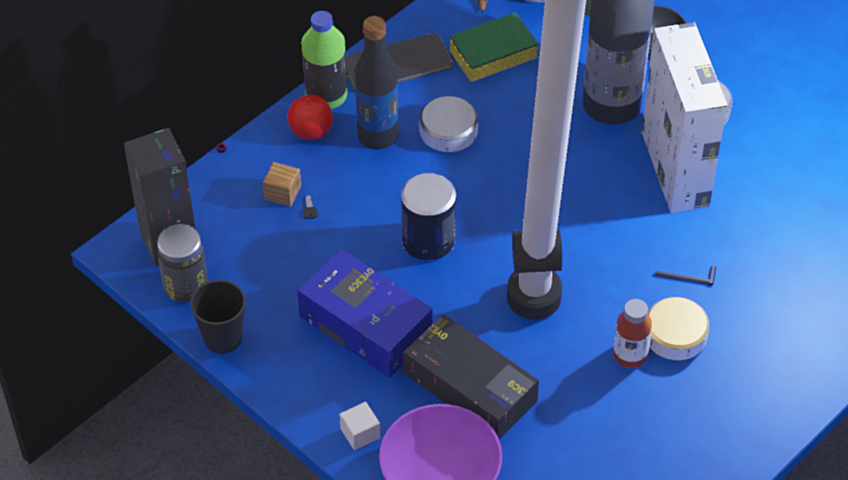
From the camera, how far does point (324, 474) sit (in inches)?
104.85

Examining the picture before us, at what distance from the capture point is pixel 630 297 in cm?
282.4

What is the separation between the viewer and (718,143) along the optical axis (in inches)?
110.67

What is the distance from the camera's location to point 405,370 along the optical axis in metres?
2.74

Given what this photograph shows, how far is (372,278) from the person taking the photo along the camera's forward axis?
9.080 feet

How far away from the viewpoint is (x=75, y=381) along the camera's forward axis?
11.964 feet

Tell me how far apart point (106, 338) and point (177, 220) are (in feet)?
2.92

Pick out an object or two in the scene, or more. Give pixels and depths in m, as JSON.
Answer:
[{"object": "jar", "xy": [181, 261], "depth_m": 2.748}, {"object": "bottle", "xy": [632, 334], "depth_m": 2.694}]

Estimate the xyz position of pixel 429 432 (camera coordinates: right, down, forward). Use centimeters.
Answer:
(0.7, 25.0, 267.6)

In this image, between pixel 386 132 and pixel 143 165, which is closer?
pixel 143 165

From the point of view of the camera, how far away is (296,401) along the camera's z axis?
8.928 ft

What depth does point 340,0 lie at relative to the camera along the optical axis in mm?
3581

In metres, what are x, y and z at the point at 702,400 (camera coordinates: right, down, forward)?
(0.368, 0.212, 2.720)

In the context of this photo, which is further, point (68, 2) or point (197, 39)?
point (197, 39)

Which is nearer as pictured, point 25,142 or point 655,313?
point 655,313

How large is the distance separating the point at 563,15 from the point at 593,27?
677 millimetres

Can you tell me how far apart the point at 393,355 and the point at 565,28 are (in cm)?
63.6

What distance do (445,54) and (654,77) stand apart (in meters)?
0.36
